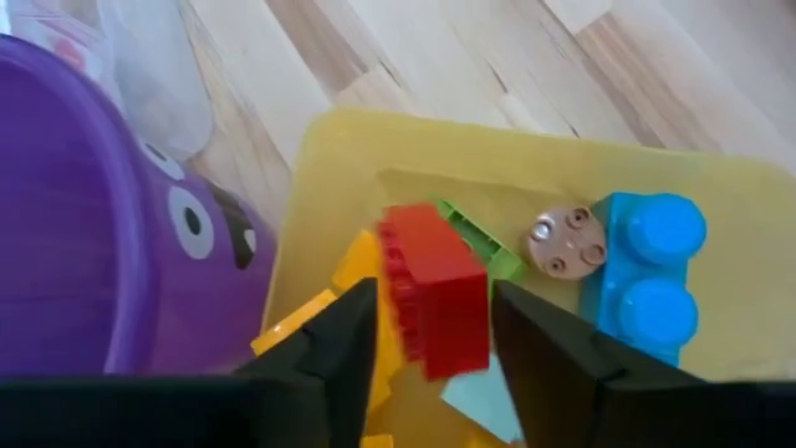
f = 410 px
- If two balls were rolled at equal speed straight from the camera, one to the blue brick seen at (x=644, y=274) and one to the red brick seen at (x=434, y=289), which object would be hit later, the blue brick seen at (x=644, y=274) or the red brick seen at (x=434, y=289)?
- the blue brick
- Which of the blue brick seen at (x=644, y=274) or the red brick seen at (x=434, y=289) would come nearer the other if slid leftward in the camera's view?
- the blue brick
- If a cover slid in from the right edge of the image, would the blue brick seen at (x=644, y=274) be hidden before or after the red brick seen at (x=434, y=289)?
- before
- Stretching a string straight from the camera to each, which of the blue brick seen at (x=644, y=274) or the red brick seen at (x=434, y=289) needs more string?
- the blue brick
